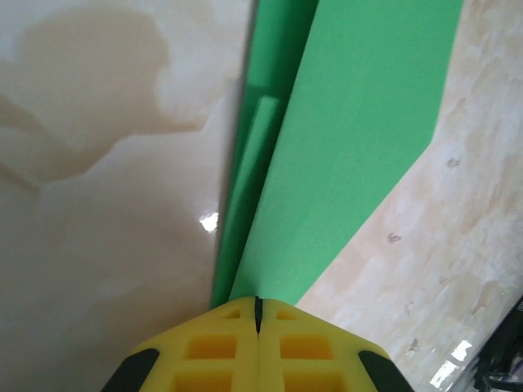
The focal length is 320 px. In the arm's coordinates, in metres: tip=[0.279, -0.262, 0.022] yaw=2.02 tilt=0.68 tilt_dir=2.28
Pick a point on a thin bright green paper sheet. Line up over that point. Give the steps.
Thin bright green paper sheet: at (282, 24)
Spot straight below the gripper: (246, 306)
Gap right in the image ≈ 0.009 m
Gap up in the image ≈ 0.078 m
Image right, in the arm's axes = (cos(yaw), sin(yaw)) = (cos(2.02), sin(2.02)) = (-0.434, 0.901)
Image up, in the arm's axes = (-sin(yaw), cos(yaw)) = (-0.901, -0.434)
Move = gap right × image right + gap up × image up = 0.009 × (-0.434, 0.901) + 0.078 × (-0.901, -0.434) = (-0.074, -0.026) m
Target = tip + move = (0.279, -0.262) + (-0.074, -0.026) = (0.205, -0.288) m
Distance to move = √((-0.074)² + (-0.026)²) = 0.078 m
Lined up before moving (within 0.02 m)? 0.078 ≥ 0.02, so no
